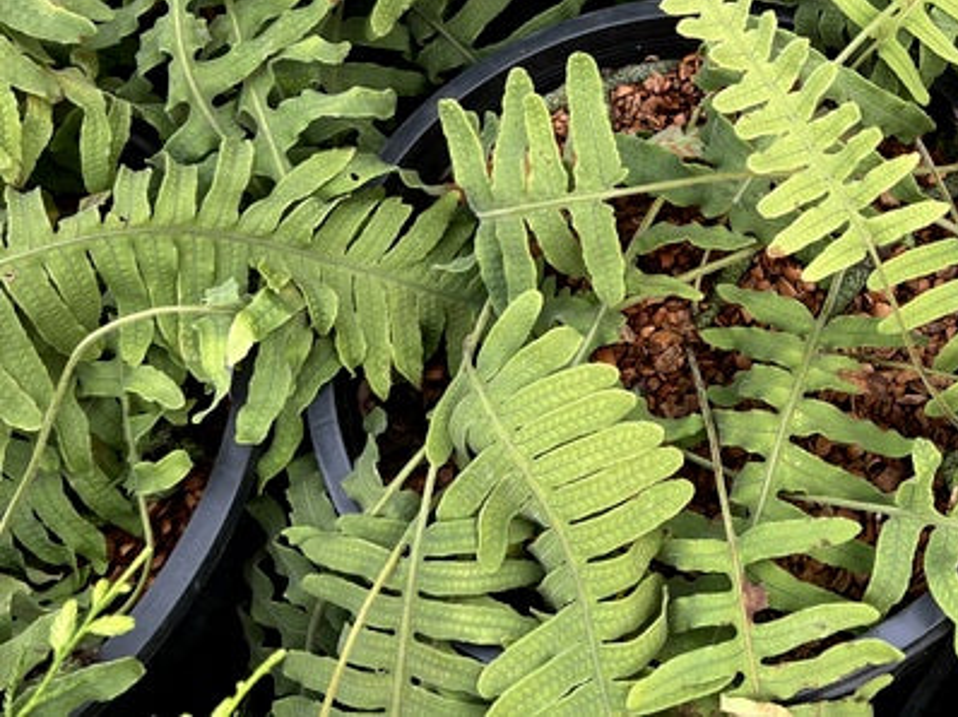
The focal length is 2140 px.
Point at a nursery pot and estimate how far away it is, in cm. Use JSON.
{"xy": [429, 160], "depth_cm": 79.6}
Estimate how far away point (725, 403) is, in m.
0.735
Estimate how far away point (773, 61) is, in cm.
70.3
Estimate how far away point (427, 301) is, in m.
0.752
